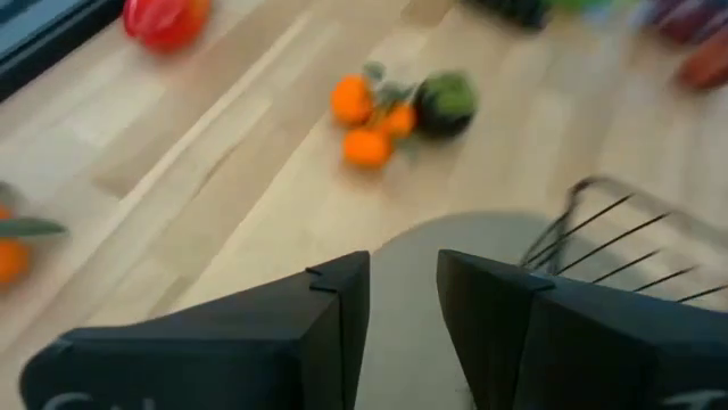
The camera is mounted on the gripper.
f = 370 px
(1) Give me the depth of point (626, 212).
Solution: 38 cm
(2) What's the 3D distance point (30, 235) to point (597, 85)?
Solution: 58 cm
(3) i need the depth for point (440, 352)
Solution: 29 cm
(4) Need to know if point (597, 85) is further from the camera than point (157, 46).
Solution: yes
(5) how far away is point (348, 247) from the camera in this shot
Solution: 32 cm
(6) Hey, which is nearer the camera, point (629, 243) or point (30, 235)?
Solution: point (30, 235)
